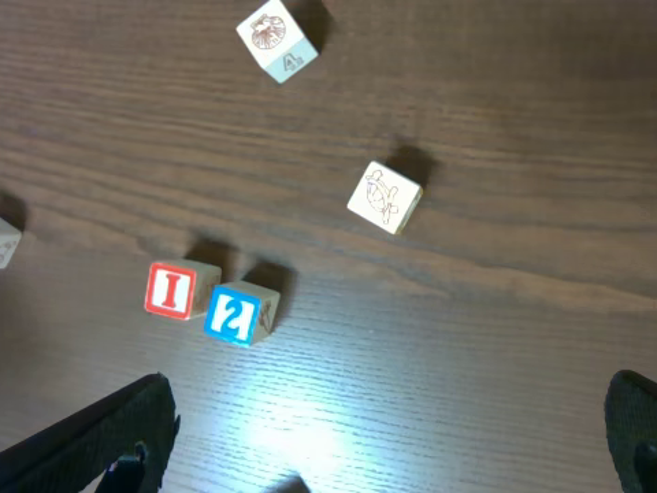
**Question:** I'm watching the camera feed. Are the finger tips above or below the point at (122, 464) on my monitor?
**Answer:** above

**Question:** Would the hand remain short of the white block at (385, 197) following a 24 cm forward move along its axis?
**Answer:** no

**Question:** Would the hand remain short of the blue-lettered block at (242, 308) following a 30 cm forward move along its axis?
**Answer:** no

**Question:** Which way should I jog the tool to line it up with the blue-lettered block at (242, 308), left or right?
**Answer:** left

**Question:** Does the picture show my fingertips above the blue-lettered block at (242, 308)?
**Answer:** no

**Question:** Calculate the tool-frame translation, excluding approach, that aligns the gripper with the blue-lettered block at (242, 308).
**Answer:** 8.1 cm to the left, 6.7 cm down

